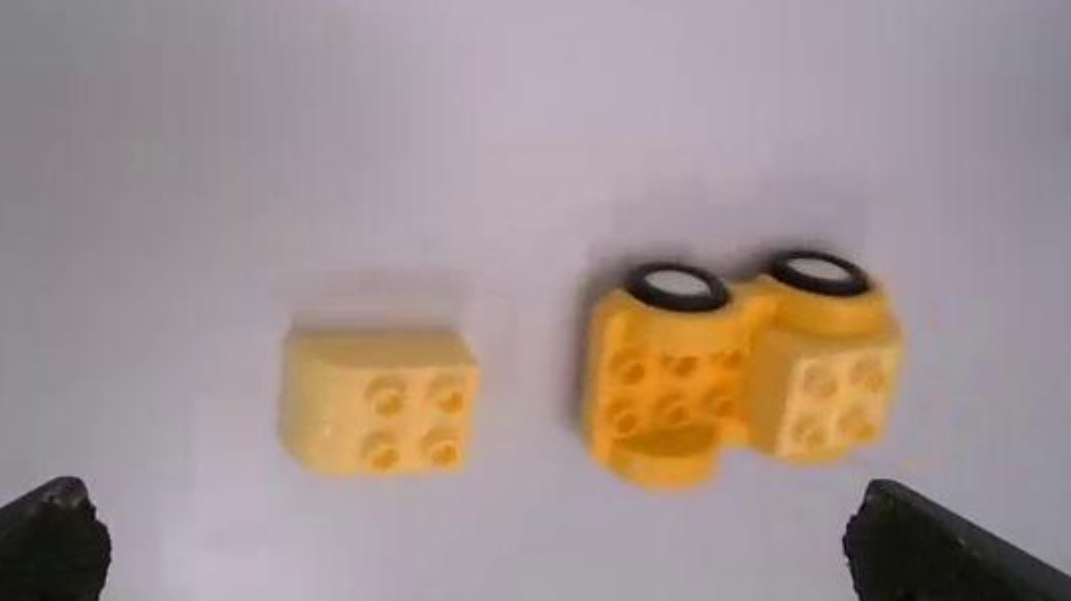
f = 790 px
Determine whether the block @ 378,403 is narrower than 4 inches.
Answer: Yes
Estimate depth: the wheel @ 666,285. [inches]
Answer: 8.4 inches
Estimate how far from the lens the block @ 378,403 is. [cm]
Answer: 19.6 centimetres
